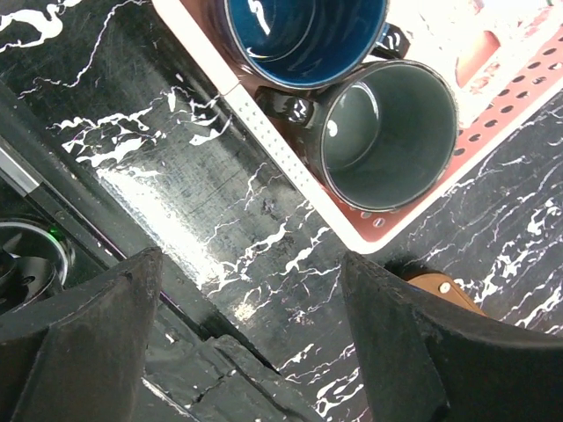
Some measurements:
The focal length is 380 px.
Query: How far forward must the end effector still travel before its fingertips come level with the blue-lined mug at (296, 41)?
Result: 0.175 m along the approach axis.
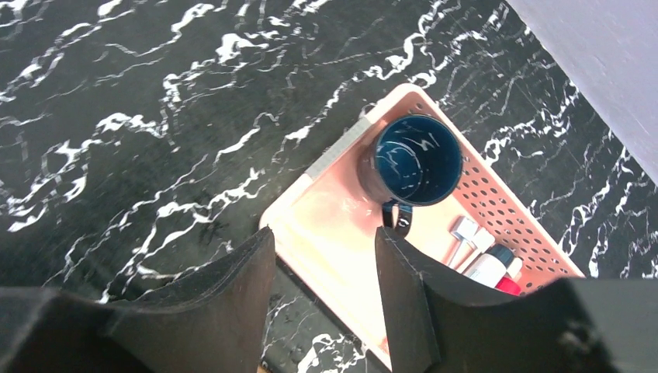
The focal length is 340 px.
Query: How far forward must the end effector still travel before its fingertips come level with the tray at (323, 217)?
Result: 0.137 m along the approach axis.
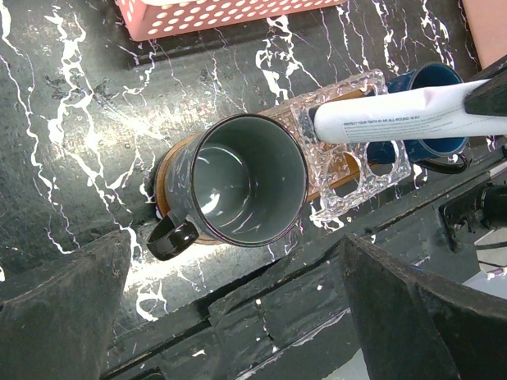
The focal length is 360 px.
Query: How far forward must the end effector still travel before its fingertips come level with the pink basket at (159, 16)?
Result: 0.202 m along the approach axis.
